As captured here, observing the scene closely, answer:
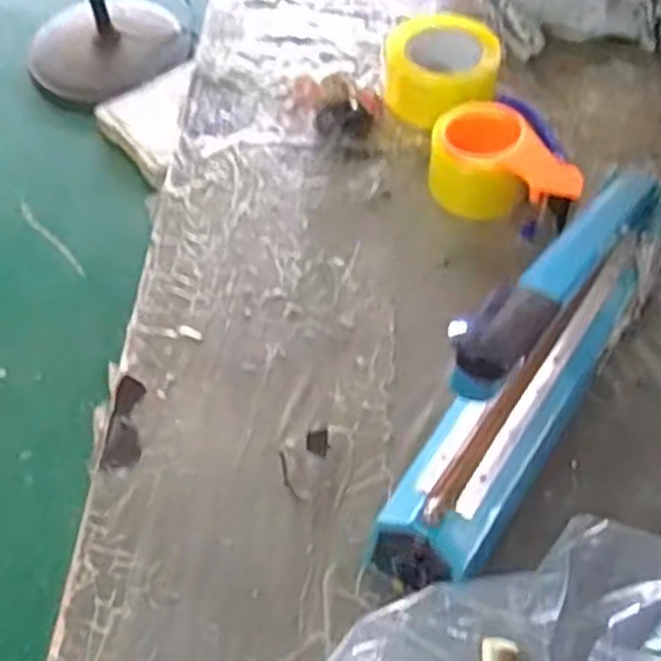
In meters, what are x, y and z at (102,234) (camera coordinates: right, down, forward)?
(-0.489, -0.205, 1.796)

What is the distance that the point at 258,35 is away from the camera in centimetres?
101.0

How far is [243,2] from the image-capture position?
1043mm

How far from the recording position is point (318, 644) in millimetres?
573

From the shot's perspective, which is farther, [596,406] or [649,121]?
[649,121]

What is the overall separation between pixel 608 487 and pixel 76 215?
1.476 metres

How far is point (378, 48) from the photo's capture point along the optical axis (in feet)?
3.274

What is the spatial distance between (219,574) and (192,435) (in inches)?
4.90

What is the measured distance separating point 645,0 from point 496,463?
2.114 feet

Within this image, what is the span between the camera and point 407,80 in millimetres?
892

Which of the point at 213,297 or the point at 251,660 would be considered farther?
the point at 213,297

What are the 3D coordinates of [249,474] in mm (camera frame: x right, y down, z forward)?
(-65, 115, 654)

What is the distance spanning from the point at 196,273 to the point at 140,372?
12.0 centimetres

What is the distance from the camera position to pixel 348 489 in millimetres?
646

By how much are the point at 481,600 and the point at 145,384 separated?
32.9 centimetres

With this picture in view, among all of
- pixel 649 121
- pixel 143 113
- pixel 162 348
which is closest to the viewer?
pixel 162 348

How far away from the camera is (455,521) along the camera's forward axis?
0.546m

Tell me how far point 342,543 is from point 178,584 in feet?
0.412

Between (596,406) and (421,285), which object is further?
(421,285)

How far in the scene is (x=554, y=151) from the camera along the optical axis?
778mm

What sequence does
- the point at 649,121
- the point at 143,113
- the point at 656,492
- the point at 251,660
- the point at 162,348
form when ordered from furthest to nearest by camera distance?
the point at 143,113 → the point at 649,121 → the point at 162,348 → the point at 656,492 → the point at 251,660

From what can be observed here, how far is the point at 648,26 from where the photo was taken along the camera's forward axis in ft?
3.141

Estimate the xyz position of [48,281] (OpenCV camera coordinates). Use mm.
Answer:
(-566, -97, 1672)
